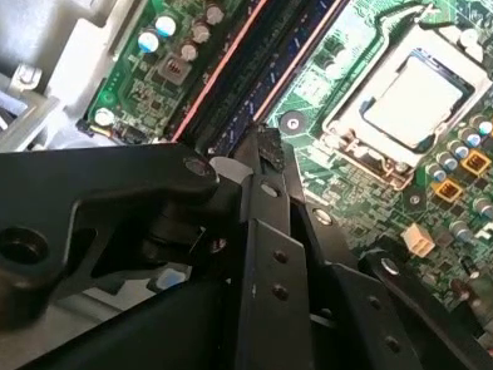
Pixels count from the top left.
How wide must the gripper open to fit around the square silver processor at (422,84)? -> Just about 67 mm.
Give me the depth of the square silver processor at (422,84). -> Depth: 214 mm.
